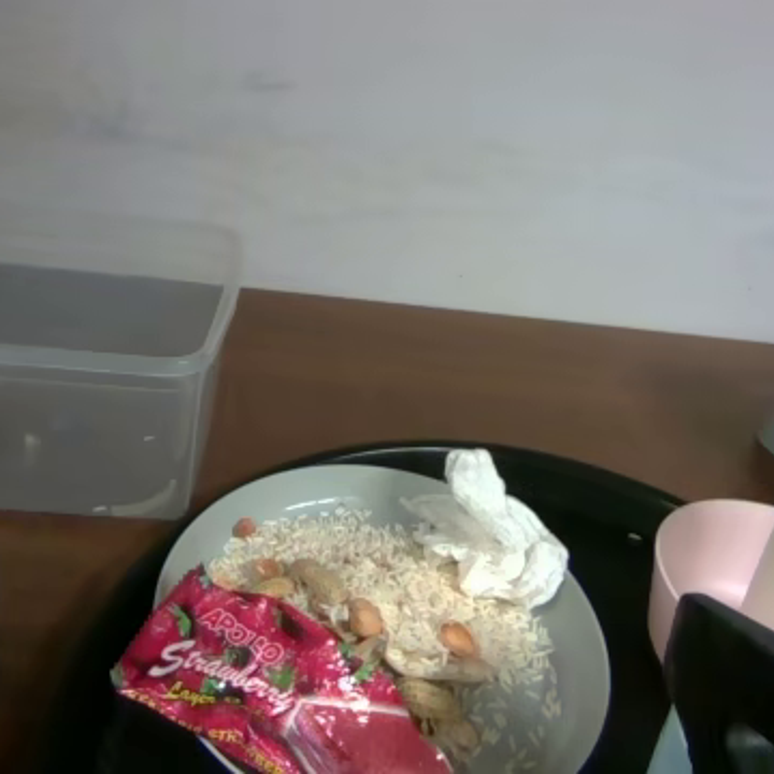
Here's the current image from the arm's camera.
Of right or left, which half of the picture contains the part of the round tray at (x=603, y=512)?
right
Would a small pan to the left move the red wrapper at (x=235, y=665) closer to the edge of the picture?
no
